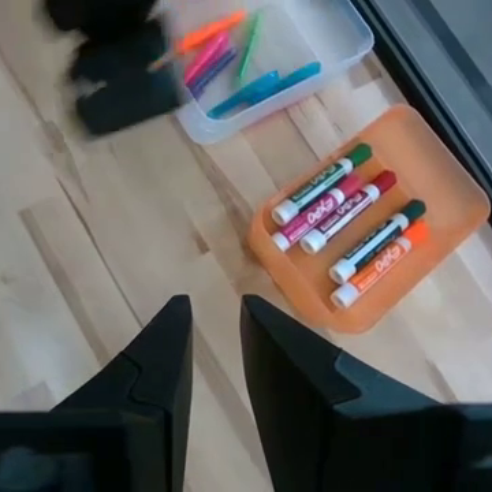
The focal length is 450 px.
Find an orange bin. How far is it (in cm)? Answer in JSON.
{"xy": [458, 205], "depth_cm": 40.4}
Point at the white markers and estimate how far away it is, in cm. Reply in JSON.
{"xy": [343, 219], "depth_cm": 40.8}
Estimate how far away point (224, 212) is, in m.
0.41
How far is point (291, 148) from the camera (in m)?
0.44
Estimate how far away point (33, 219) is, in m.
0.38
